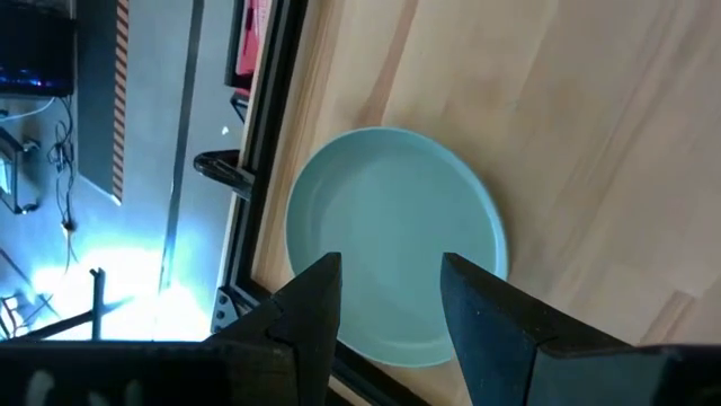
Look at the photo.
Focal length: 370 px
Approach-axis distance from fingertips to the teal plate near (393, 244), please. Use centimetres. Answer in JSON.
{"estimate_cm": 16.8}
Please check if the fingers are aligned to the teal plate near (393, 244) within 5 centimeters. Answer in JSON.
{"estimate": false}
